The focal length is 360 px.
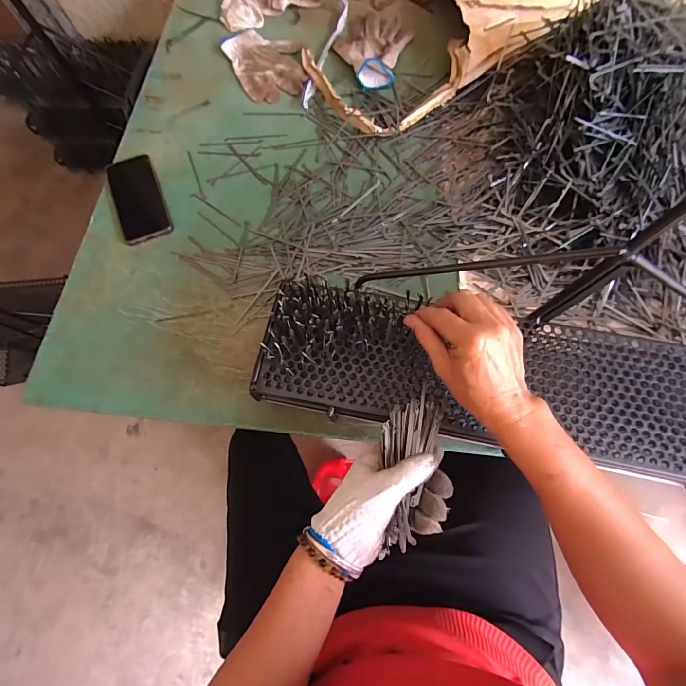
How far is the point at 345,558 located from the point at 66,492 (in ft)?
3.546

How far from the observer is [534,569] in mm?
443

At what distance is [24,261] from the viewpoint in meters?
1.261

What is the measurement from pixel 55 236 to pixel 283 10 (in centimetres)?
112.6

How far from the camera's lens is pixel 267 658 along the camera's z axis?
0.943 ft

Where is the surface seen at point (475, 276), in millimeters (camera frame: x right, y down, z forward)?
(194, -97, 532)

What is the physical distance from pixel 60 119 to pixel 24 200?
356 mm

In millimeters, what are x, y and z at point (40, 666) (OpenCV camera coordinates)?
(-760, 812, 911)

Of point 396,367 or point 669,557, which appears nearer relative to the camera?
point 669,557

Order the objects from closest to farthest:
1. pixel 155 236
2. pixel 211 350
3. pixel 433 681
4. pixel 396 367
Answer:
1. pixel 433 681
2. pixel 396 367
3. pixel 211 350
4. pixel 155 236

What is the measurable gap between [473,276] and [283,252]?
285 millimetres

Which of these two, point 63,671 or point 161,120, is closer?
point 161,120

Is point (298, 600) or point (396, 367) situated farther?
point (396, 367)

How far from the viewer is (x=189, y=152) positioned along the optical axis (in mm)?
632

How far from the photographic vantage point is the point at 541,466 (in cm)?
29.1

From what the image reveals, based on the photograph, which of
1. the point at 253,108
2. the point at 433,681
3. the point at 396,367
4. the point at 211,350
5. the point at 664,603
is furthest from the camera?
the point at 253,108

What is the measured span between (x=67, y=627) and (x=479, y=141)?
1.447m

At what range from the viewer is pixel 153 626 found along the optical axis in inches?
36.00

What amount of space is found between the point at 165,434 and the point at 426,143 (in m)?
1.006

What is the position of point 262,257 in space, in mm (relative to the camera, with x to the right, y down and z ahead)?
(-123, -131, 556)

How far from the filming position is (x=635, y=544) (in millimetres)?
271

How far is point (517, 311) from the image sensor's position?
509 millimetres

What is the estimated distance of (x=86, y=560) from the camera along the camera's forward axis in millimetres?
963
